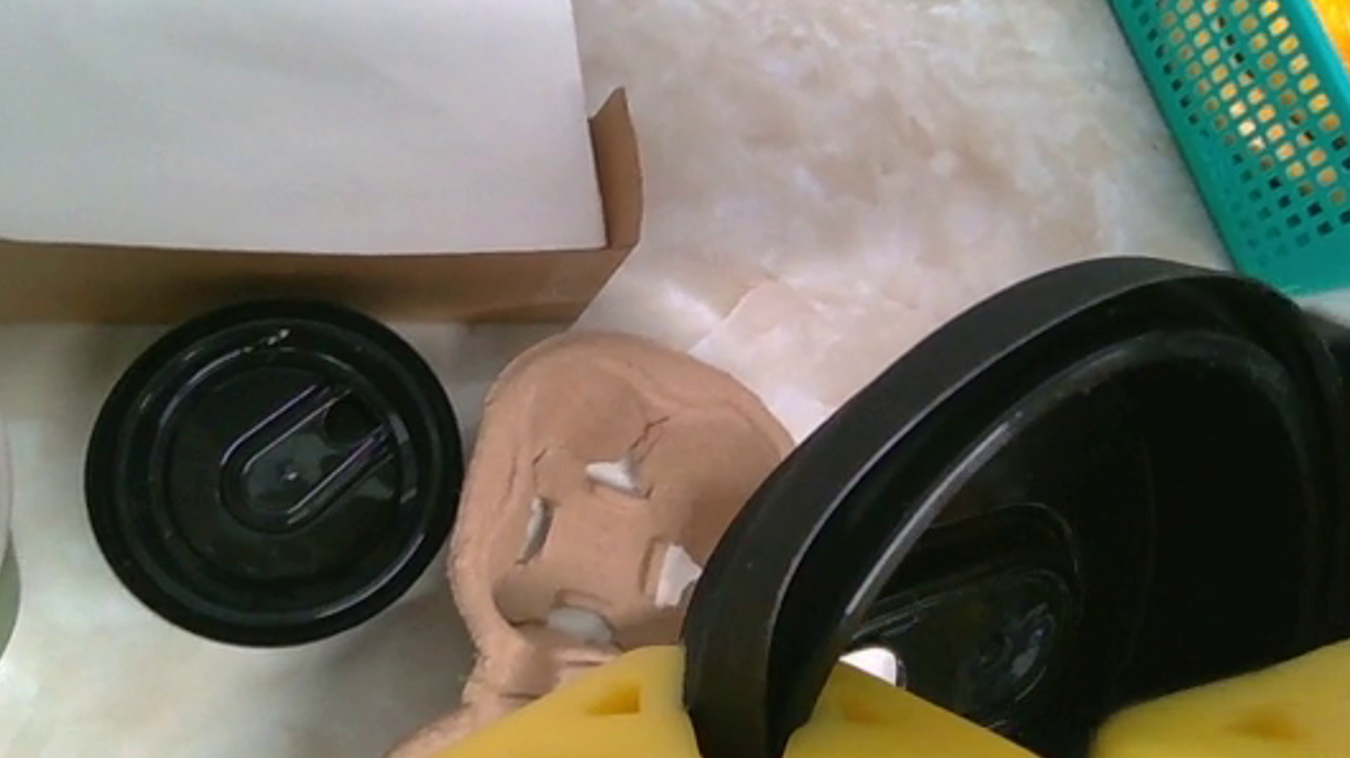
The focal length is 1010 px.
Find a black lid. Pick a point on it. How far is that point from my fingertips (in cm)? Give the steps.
Where the fingertips would meet: at (742, 714), depth ≈ 9.4 cm
Black lid: at (276, 453), depth ≈ 27.0 cm
Forward = object depth - fingertip depth = 27.0 - 9.4 = 17.6 cm
Right of the fingertips ≈ -12.4 cm
Down from the fingertips ≈ -0.6 cm
Total distance = sqrt(forward^2 + right^2 + down^2) = sqrt(17.6^2 + (-12.4)^2 + (-0.6)^2) = 21.5 cm
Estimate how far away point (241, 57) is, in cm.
28.8
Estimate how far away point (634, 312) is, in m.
0.363
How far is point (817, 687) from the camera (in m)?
0.076
